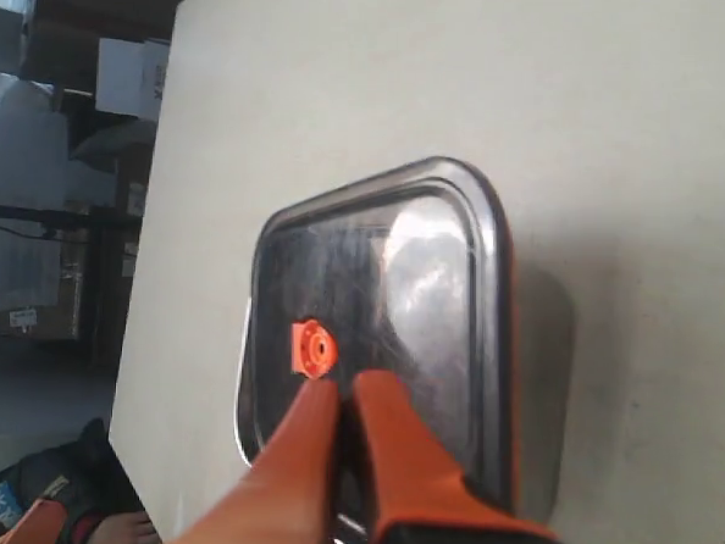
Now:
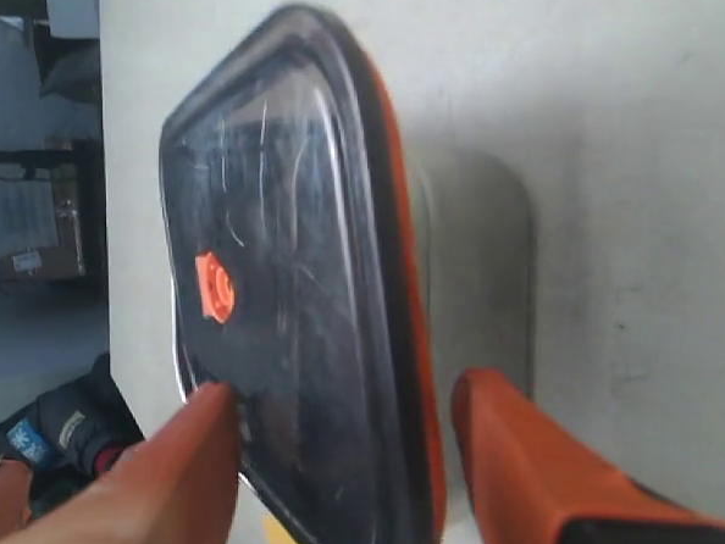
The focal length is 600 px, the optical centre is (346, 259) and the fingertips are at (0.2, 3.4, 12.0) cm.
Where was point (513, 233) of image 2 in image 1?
[559, 329]
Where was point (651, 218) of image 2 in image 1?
[663, 328]
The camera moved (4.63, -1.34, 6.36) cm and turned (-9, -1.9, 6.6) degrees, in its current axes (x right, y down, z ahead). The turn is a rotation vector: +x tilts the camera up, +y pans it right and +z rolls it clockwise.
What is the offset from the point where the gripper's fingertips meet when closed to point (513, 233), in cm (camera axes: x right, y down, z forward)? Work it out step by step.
In image 1: (559, 329)
Lens distortion: small
With the camera's turn undone = (559, 329) rotated by (9, 1.9, -6.6) degrees = (582, 209)
Shift in x = 582 - 513 = 69 px
Pixels from centre = 582 - 346 = 236 px
Depth = (focal length × move right - pixels from centre × move ahead) / shift = (600 × 4.63 - 236 × 6.36) / 69 = (2778 - 1500.96) / 69 = 1277.04 / 69 = 18.5 cm
Right of the camera = (x - centre x) × depth / focal length = (513 - 346) × 18.5 / 600 = 5.1 cm
Down from the camera = (y - centre y) × depth / focal length = (233 - 259) × 18.5 / 600 = -0.8 cm
From the fingertips = (right, down, depth) - fingertips = (5.1, -0.8, 18.5) - (0.2, 3.4, 12.0) = (4.9, -4.2, 6.5) cm
Between the fingers? no
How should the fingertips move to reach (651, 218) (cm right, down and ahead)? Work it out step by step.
In image 1: (663, 328)
Lens distortion: small
With the camera's turn undone = (663, 328) rotated by (9, 1.9, -6.6) degrees = (689, 195)
Shift in x = 689 - 651 = 38 px
Pixels from centre = 689 - 346 = 343 px
Depth = (focal length × move right - pixels from centre × move ahead) / shift = (600 × 4.63 - 343 × 6.36) / 38 = (2778 - 2181.48) / 38 = 596.52 / 38 = 15.7 cm
Right of the camera = (x - centre x) × depth / focal length = (651 - 346) × 15.7 / 600 = 8.0 cm
Down from the camera = (y - centre y) × depth / focal length = (218 - 259) × 15.7 / 600 = -1.1 cm
From the fingertips = (right, down, depth) - fingertips = (8.0, -1.1, 15.7) - (0.2, 3.4, 12.0) = (7.8, -4.5, 3.7) cm
Between the fingers? no
